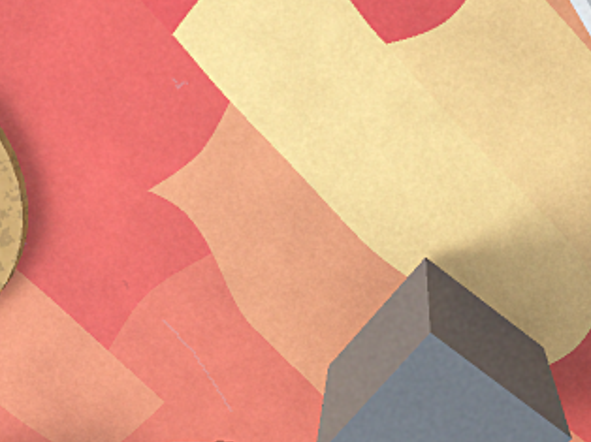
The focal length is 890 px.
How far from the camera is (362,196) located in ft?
0.814

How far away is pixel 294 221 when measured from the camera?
253 millimetres

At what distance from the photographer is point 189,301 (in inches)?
10.46

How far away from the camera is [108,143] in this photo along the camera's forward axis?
251 millimetres

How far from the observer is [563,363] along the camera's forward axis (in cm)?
26.0

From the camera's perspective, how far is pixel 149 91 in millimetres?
244

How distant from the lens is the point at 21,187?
256 mm

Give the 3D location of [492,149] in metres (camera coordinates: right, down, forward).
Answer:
(0.054, -0.019, 0.239)

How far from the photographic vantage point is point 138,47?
0.240 meters

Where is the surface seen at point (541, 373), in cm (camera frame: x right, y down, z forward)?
(6.6, 4.1, 23.9)
